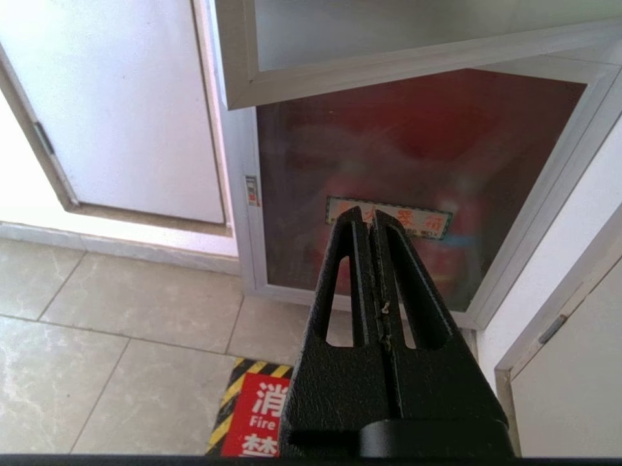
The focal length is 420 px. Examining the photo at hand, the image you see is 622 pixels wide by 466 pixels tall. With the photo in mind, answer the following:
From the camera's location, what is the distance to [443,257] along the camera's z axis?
1.009 meters

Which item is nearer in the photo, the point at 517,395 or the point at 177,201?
the point at 517,395

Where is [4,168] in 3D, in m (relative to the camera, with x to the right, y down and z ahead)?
(-0.933, -0.197, 1.327)

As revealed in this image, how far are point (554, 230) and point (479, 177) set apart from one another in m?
0.195

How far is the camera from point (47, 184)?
1.339 meters

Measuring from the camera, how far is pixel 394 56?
0.456 metres

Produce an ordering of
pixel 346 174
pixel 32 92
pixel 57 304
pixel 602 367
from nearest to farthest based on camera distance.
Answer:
pixel 602 367, pixel 346 174, pixel 32 92, pixel 57 304

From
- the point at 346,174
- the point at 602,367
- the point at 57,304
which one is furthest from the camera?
the point at 57,304

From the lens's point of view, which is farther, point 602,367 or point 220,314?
point 220,314

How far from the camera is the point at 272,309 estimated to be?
1.396m

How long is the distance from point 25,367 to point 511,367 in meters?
1.335

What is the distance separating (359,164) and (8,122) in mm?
1004

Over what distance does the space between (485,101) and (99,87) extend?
0.935m

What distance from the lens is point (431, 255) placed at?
3.313ft

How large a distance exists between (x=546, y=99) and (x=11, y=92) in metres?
1.270

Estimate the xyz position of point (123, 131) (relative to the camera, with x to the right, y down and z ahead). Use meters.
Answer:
(-0.513, -0.279, 1.185)

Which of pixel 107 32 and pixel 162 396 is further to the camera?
pixel 162 396

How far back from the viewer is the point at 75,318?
1.360 m

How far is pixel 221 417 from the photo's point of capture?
3.818 feet

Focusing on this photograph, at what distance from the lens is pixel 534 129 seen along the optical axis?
28.77 inches

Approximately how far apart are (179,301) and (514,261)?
103.1 cm

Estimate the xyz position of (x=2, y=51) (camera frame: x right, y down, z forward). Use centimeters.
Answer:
(-75.5, -44.7, 107.0)

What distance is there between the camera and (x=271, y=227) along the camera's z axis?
3.404ft
